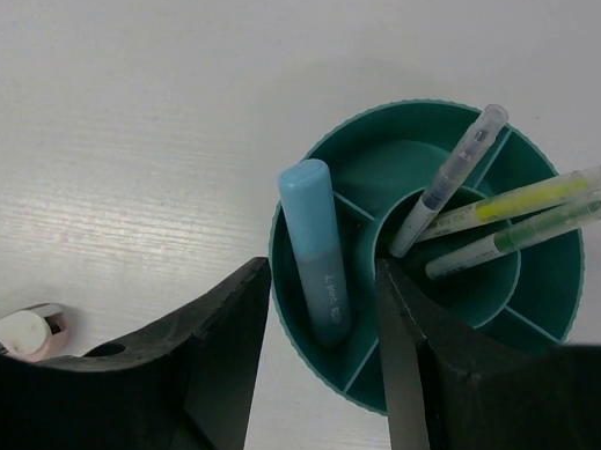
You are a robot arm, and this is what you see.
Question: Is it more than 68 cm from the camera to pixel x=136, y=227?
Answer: Nope.

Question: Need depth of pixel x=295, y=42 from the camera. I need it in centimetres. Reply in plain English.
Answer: About 30.6 cm from the camera.

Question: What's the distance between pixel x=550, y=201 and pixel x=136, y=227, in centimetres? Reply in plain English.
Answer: That's roughly 24.5 cm.

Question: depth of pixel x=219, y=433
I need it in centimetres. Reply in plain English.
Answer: That's 9.6 cm.

